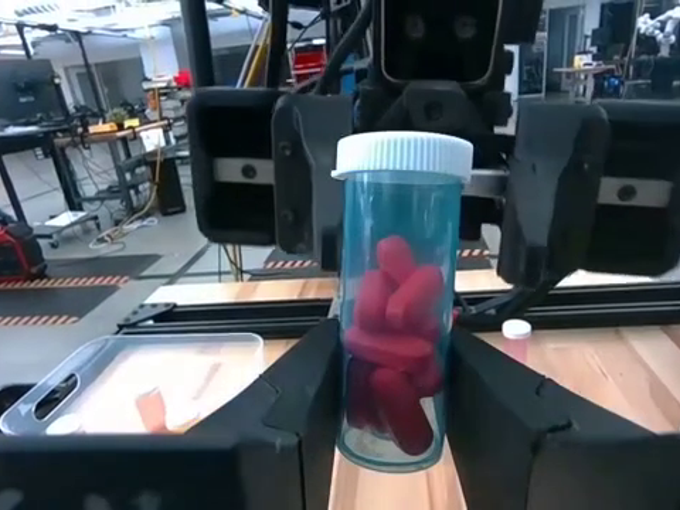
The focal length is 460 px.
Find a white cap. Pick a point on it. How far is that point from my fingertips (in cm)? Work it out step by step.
Where the fingertips would meet: at (389, 339), depth ≈ 11.0 cm
White cap: at (417, 150), depth ≈ 8.2 cm
Forward = object depth - fingertip depth = 8.2 - 11.0 = -2.8 cm
Right of the fingertips ≈ 0.2 cm
Down from the fingertips ≈ -3.8 cm
Total distance = √(forward² + right² + down²) = √((-2.8)² + 0.2² + (-3.8)²) = 4.7 cm
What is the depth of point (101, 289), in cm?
285.3
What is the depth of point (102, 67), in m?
4.44
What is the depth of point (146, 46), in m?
4.62
